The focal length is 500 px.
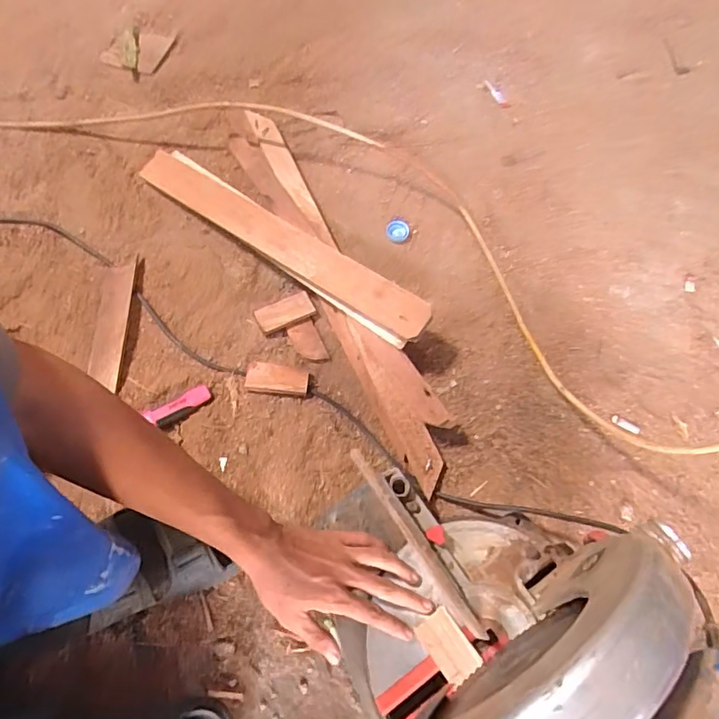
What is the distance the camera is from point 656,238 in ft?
2.45

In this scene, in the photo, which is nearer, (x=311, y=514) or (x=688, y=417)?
(x=311, y=514)

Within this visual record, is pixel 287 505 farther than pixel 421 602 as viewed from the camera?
Yes

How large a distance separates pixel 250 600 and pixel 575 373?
489mm

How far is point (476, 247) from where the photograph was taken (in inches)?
28.88

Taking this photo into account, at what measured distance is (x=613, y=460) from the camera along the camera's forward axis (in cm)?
62.6

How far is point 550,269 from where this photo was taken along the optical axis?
0.72m

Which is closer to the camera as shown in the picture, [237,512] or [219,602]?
[237,512]

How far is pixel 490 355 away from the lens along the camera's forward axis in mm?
674

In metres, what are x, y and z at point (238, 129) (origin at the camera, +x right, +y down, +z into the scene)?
(-0.203, -0.388, 0.846)

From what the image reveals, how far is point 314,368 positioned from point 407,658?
13.78 inches

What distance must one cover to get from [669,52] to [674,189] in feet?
1.31

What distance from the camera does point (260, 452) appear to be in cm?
61.9

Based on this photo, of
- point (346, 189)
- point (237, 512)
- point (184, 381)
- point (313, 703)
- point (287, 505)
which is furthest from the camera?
point (346, 189)

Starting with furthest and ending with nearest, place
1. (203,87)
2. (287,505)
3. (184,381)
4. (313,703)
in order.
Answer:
(203,87) → (184,381) → (287,505) → (313,703)

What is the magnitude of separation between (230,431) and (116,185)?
0.48 metres

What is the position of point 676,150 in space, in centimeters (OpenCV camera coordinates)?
(53.7, -35.3, 84.9)

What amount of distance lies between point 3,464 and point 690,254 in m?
0.85

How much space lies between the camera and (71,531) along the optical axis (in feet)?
0.95

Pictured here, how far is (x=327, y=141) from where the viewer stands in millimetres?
835

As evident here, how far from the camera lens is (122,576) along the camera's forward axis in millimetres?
398

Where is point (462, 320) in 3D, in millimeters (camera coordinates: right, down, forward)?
(143, -54, 700)

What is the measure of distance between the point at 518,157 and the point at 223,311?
0.54 metres
